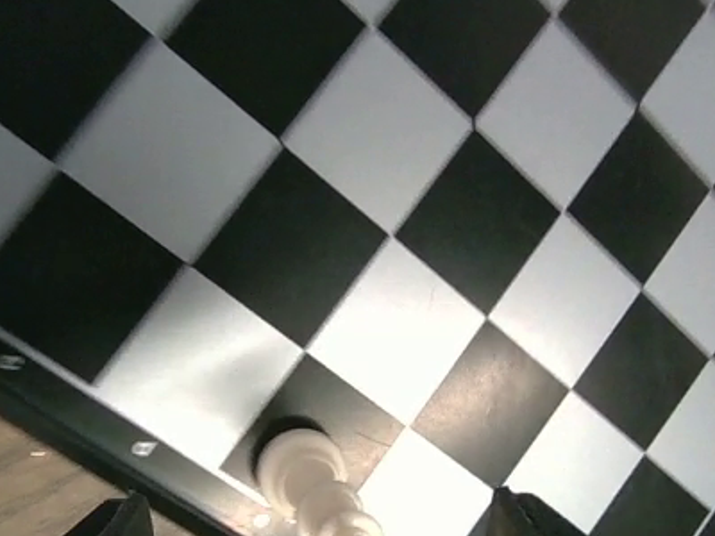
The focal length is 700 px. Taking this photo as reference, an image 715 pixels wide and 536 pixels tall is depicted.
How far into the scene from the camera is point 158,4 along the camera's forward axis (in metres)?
0.134

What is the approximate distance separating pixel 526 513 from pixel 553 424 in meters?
0.099

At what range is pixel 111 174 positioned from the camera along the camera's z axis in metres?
0.135

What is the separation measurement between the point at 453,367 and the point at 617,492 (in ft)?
0.204

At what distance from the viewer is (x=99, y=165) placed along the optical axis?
5.26 inches

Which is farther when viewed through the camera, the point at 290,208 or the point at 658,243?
the point at 658,243

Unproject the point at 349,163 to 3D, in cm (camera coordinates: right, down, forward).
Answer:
(-0.2, -2.2, 15.1)

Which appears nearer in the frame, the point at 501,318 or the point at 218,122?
the point at 218,122

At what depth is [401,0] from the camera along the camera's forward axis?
15.1cm

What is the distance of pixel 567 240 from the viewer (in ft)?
0.563

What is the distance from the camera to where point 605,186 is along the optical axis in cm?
17.4

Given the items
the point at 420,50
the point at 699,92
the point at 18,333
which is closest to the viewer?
the point at 18,333

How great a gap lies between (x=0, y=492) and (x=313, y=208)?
0.094 meters

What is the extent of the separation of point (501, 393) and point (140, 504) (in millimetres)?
104

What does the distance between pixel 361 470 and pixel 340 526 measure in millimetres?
43

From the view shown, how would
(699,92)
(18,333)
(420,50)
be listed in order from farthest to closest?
(699,92) → (420,50) → (18,333)

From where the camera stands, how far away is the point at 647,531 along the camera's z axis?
0.629ft

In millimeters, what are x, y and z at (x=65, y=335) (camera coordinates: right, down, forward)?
(-58, 13, 135)

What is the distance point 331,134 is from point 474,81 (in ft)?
0.117

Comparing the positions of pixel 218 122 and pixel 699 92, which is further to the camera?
pixel 699 92

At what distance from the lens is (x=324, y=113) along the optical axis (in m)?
0.148

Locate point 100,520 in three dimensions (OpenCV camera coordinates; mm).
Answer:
(-30, 30, 80)

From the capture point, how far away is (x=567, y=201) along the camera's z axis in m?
0.170
